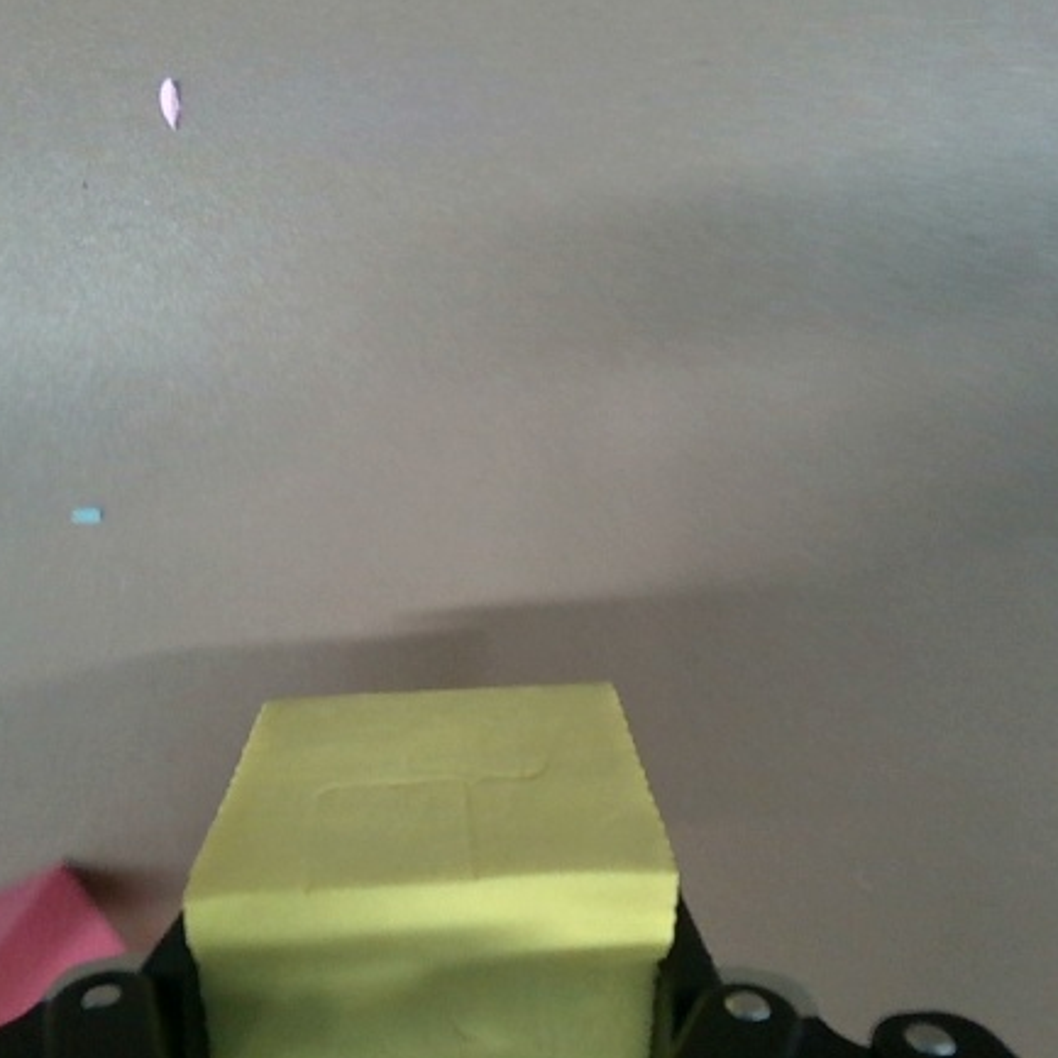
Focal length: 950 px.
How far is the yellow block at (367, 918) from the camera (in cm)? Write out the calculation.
Physical size ≈ 6.7 cm
Edge pixels: (186, 918), (673, 918)
Size in pixels = 673 - 186 = 487 px
Distance from the camera = focal length * physical size / size in pixels = 950 * 6.7 / 487 = 13.1 cm
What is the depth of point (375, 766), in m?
0.16
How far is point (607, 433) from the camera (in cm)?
21.4
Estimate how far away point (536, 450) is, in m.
0.21
